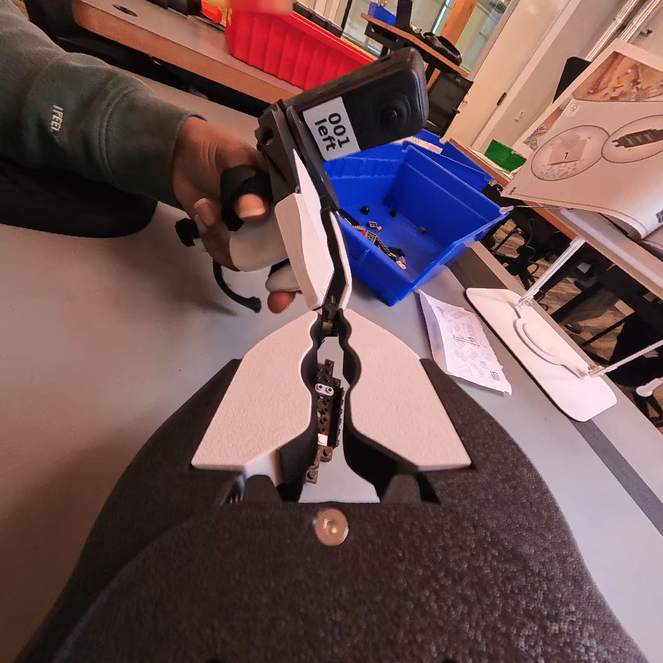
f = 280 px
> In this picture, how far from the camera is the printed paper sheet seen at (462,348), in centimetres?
about 32.5 cm
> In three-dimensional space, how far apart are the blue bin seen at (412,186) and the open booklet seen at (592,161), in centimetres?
about 26.3 cm
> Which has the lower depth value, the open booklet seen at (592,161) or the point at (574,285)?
the open booklet seen at (592,161)
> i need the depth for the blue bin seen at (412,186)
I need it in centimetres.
about 51.5 cm
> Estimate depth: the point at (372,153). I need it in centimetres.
about 42.6 cm
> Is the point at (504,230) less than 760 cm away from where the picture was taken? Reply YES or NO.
YES
